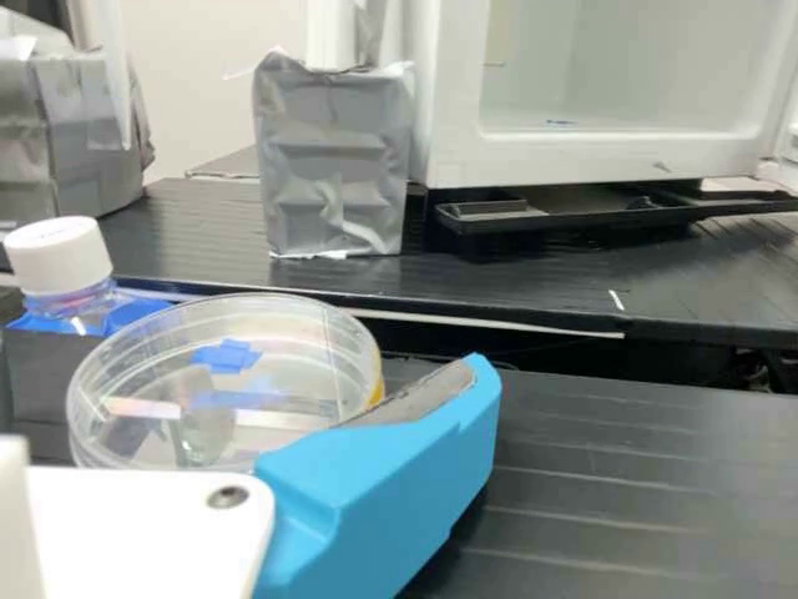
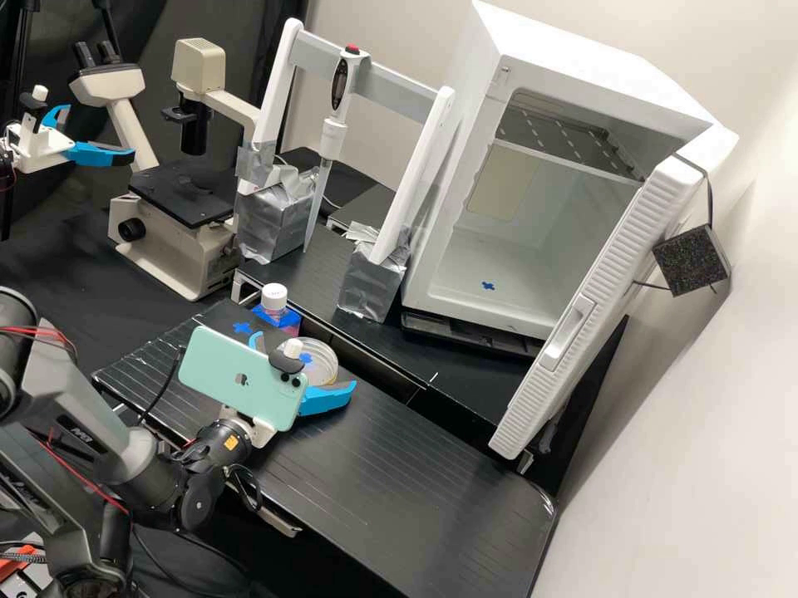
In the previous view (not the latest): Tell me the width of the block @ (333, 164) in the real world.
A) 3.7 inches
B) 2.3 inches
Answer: A
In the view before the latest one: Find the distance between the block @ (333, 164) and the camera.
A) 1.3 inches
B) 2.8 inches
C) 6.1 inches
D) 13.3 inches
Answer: D
